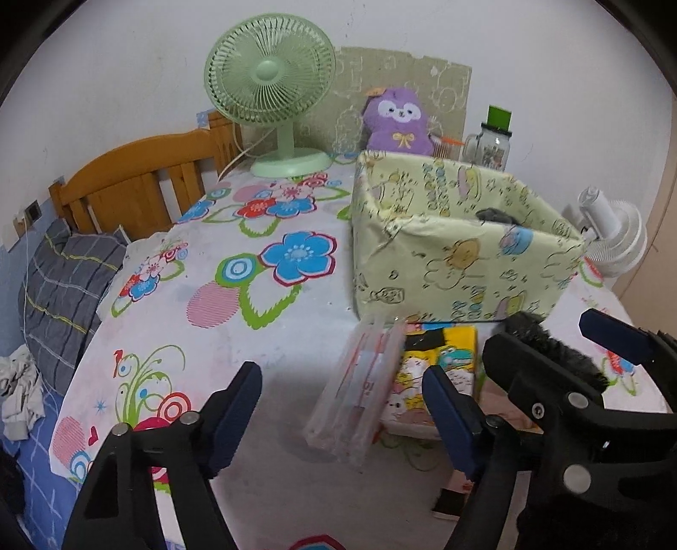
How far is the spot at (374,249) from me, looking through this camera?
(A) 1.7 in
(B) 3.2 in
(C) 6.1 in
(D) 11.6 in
C
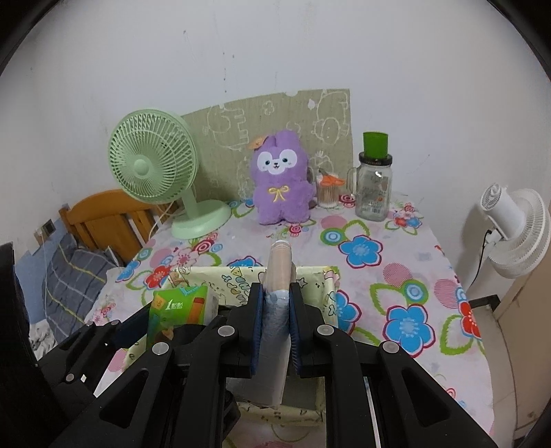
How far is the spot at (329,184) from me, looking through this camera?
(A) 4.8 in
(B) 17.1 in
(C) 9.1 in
B
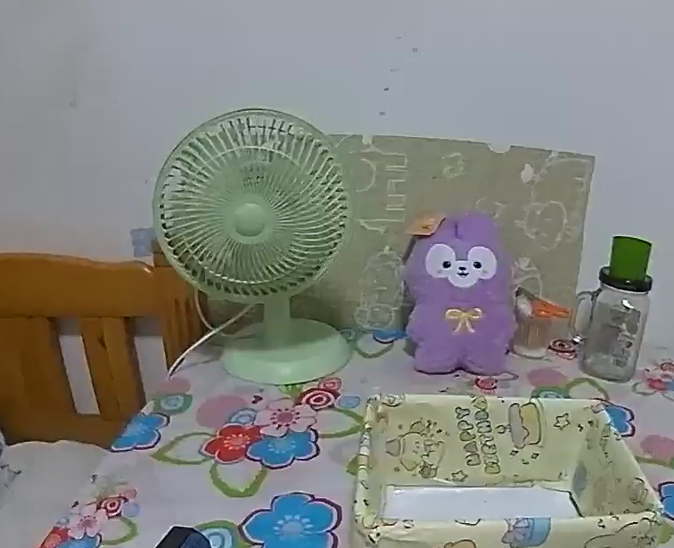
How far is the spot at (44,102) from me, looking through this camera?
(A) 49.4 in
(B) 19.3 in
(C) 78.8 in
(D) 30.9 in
D
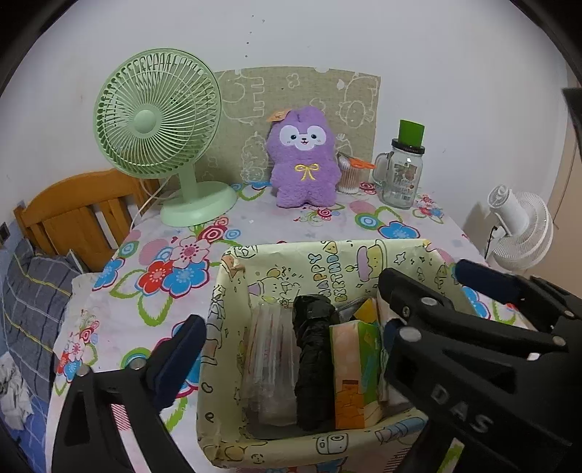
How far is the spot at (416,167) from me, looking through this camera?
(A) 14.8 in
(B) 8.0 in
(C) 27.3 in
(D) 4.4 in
A
